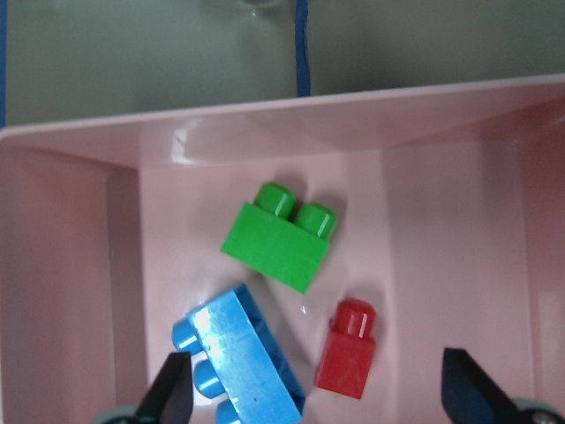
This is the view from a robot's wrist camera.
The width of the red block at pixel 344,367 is 3.1 centimeters.
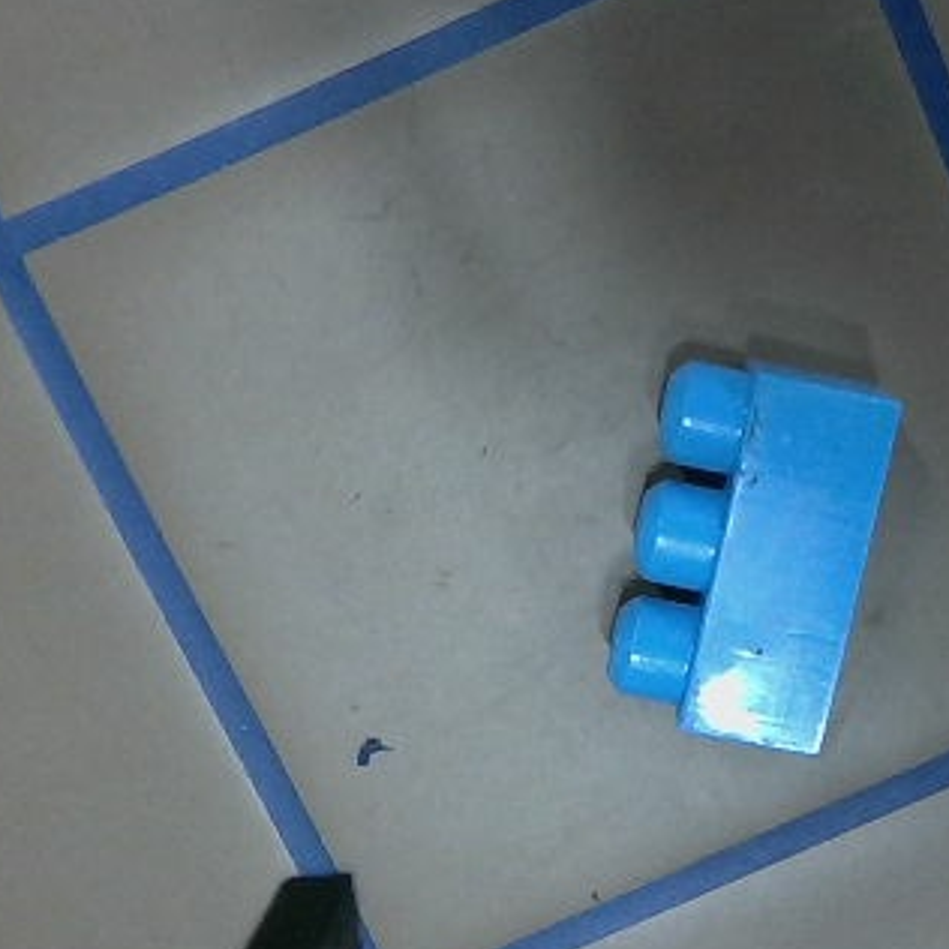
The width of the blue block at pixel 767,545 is 5.7 centimeters.
